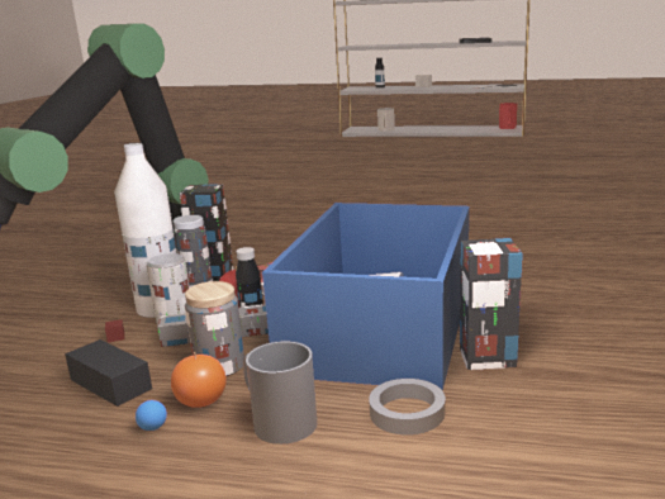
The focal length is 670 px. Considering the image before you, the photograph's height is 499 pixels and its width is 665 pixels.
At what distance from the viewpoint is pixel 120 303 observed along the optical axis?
4.366ft

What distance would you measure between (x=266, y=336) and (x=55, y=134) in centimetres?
52.0

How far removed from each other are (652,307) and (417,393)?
526 mm

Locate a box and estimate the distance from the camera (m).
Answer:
(109, 371), 0.966 m

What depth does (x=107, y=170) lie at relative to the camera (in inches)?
101.69

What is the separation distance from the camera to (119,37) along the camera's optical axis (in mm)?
1321

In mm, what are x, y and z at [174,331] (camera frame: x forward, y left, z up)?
(1130, 264, -138)

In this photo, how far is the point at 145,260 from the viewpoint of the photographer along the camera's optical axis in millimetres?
1220

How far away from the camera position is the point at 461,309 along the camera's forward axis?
102.2 cm

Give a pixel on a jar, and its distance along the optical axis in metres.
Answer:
(215, 324), 0.989 metres

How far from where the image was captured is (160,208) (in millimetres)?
1209

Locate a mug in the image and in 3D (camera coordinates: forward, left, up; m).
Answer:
(281, 391), at (0.824, 0.063, -0.177)

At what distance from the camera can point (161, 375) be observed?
104.3cm

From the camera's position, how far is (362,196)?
6.600 ft

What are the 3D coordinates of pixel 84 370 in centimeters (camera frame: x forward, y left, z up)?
(100.1, 36.5, -18.0)

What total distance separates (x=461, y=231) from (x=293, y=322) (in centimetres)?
33.5

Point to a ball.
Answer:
(151,416)
